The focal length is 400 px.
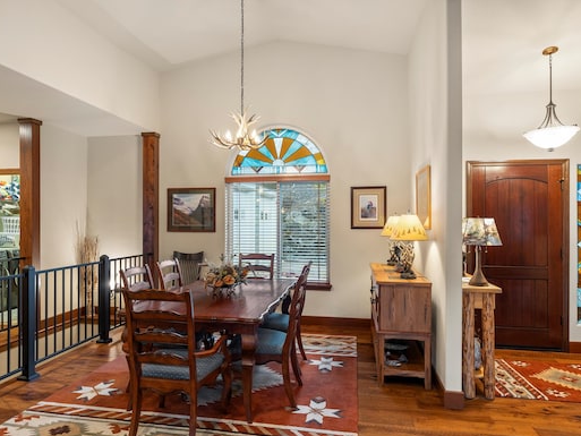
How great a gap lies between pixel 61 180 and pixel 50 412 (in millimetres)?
3498

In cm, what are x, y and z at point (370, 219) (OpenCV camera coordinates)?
(105, 2, 522)

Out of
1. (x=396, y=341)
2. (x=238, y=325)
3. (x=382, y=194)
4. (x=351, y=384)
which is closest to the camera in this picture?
(x=238, y=325)

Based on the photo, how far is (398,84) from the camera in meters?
5.16

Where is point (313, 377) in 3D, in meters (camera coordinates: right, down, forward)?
(0.20, 1.44, 3.56)

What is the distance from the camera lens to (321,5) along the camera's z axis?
13.7 feet

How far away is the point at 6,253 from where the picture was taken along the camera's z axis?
5.77 m

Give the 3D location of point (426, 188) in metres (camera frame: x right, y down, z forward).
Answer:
(1.30, -0.28, 3.83)

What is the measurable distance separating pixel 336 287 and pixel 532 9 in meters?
3.56

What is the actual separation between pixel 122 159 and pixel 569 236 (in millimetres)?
5722

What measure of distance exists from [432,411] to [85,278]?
4.42 m

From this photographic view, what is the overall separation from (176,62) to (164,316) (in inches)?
168

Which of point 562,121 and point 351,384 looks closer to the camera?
point 351,384

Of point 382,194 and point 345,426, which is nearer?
point 345,426

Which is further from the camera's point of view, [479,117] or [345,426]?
[479,117]

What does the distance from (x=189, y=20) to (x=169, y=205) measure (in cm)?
247

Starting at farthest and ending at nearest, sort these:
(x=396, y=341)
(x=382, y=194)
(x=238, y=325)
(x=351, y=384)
(x=382, y=194), (x=396, y=341), (x=351, y=384), (x=238, y=325)

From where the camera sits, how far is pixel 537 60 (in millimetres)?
3722

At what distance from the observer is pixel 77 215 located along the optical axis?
565 cm

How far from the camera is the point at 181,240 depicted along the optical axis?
568cm

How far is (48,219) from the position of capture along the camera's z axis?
5.17 m

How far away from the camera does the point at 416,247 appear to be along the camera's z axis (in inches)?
185

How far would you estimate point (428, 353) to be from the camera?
3.39 metres
